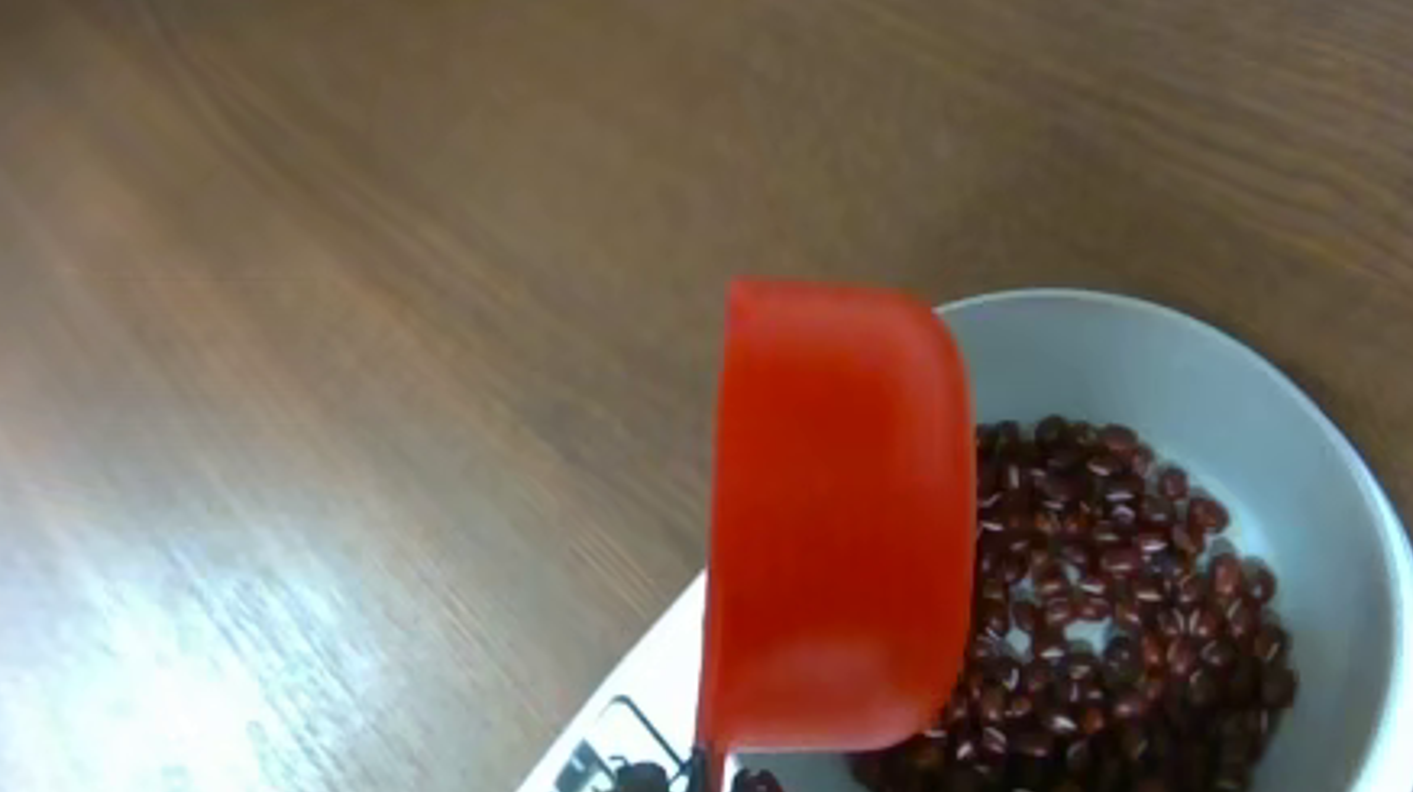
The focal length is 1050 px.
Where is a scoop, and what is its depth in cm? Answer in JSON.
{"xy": [842, 486], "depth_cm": 10.6}
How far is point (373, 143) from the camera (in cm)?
44.0
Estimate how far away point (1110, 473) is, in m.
0.22
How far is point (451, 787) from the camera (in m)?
0.32
